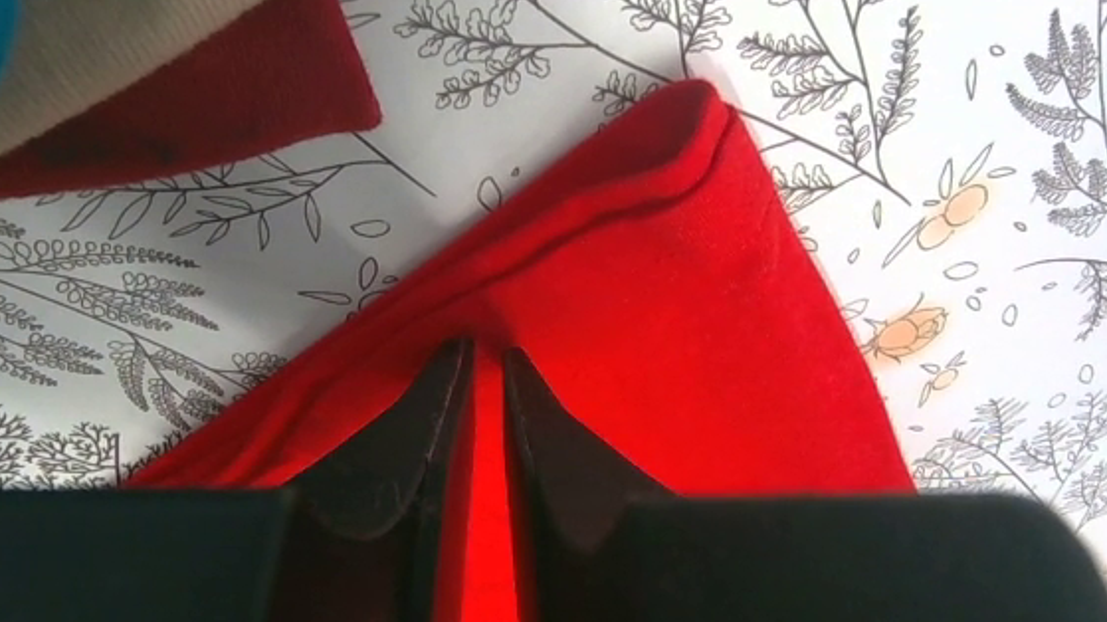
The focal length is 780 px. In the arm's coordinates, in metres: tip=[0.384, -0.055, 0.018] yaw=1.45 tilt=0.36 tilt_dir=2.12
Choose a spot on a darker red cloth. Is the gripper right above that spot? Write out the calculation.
Darker red cloth: at (278, 80)
Going straight down, the gripper lands at: (479, 354)
Error right in the image ≈ -0.029 m
Error up in the image ≈ 0.069 m
Image right, in the arm's axes = (cos(yaw), sin(yaw)) = (cos(1.45), sin(1.45)) = (0.121, 0.993)
Image up, in the arm's axes = (-sin(yaw), cos(yaw)) = (-0.993, 0.121)
Move = error right × image right + error up × image up = -0.029 × (0.121, 0.993) + 0.069 × (-0.993, 0.121) = (-0.072, -0.020) m
New position = tip + move = (0.384, -0.055) + (-0.072, -0.020) = (0.312, -0.075) m
Length of the move = √((-0.072)² + (-0.020)²) = 0.075 m
Lined up (within 0.02 m)? 0.075 ≥ 0.02, so no
